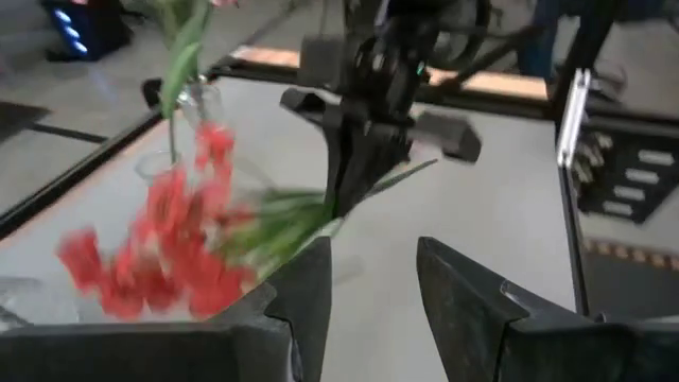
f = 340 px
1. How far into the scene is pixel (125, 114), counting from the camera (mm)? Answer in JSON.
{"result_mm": 2385}
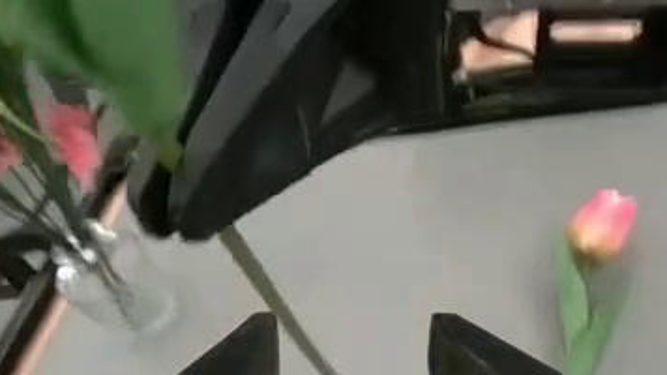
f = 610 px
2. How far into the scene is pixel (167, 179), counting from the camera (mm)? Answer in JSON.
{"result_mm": 102}
